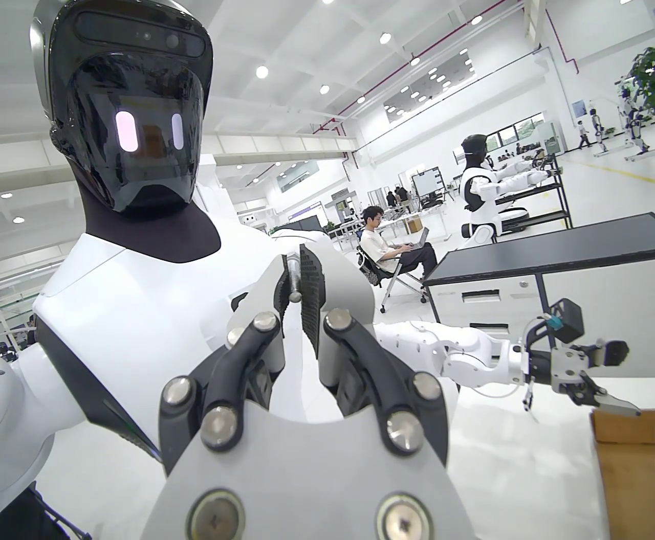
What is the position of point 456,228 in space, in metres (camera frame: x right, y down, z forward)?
(2.770, -0.638, 4.706)

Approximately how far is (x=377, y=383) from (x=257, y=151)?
20.855ft

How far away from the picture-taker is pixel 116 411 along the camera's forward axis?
231 millimetres

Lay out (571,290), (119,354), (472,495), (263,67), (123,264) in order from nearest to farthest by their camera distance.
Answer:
(119,354) < (123,264) < (472,495) < (571,290) < (263,67)

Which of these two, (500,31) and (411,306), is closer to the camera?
(411,306)

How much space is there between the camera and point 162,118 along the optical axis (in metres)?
0.25

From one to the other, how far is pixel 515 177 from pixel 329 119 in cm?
635.0

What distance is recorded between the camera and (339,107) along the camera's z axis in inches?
270.81

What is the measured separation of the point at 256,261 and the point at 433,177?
628.8 centimetres

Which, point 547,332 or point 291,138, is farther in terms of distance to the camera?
point 291,138

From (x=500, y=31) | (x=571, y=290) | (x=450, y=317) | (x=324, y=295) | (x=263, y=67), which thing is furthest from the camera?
(x=500, y=31)

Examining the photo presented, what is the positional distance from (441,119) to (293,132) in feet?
12.96

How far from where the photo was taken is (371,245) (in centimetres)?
305.5

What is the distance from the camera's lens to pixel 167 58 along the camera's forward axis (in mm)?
227

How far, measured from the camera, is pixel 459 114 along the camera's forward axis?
19.632ft

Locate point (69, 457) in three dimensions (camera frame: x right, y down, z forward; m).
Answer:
(-2.695, 2.177, 2.503)

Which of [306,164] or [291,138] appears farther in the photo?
[306,164]

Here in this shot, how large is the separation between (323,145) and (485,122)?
418.5 cm

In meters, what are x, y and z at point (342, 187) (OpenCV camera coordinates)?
(0.816, -2.209, 7.387)

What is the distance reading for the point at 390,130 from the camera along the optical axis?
6.98 m

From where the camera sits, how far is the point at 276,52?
4144 millimetres

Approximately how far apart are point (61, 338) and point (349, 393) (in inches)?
11.36

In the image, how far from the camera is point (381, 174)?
746.8 cm
